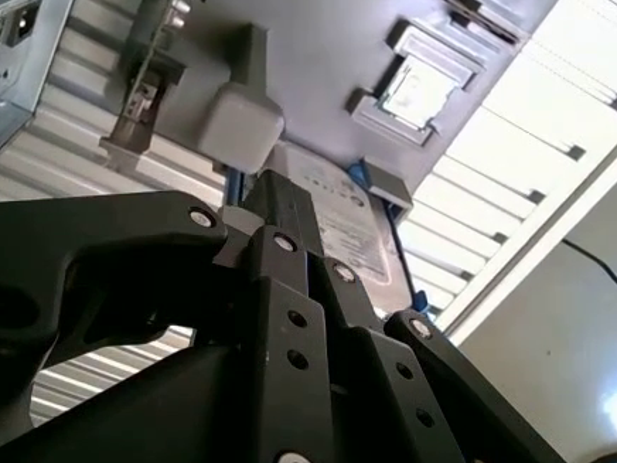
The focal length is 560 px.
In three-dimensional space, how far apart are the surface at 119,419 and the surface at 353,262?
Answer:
Approx. 227 millimetres
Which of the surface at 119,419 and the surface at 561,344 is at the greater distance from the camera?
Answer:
The surface at 561,344
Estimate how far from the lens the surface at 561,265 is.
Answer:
Approx. 1457 millimetres
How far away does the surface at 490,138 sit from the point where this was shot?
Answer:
Approx. 389 millimetres
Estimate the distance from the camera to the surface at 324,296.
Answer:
Approx. 120 millimetres
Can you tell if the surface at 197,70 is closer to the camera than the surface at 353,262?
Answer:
No
